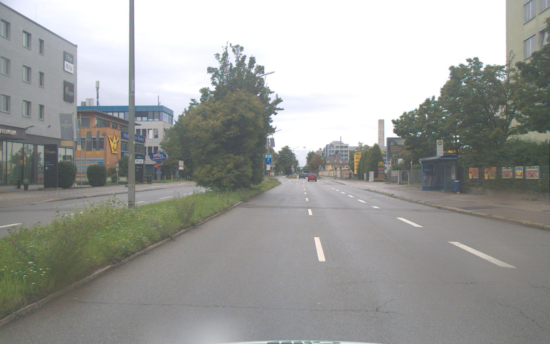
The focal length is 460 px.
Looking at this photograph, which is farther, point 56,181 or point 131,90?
point 56,181

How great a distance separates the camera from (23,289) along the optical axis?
4.93 metres

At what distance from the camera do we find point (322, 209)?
20.2m

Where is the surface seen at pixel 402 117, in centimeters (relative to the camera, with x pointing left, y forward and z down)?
(-1221, 4608, -495)

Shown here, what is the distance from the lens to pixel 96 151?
6856cm

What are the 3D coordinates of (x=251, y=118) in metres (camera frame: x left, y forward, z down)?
(1.55, 25.10, -2.63)

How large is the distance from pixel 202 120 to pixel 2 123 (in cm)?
2406

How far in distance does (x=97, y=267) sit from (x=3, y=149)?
47.4 metres

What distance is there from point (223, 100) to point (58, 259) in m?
23.6

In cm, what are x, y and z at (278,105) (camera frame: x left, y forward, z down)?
(5, 3438, -453)

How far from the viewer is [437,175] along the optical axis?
126 feet

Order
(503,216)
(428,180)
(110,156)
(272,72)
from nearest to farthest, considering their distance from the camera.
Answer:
1. (503,216)
2. (428,180)
3. (272,72)
4. (110,156)

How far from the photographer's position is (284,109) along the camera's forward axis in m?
34.3

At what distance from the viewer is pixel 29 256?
5897 millimetres

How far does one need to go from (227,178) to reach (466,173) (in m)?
17.8

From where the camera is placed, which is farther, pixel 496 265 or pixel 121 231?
pixel 121 231

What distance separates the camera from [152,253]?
8.60 m

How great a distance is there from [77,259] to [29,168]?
1758 inches

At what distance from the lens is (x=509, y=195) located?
2616 centimetres

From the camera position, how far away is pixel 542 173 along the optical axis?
23.3 m

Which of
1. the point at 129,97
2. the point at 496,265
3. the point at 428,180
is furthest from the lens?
the point at 428,180

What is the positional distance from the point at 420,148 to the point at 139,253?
133ft

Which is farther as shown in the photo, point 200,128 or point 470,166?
point 470,166
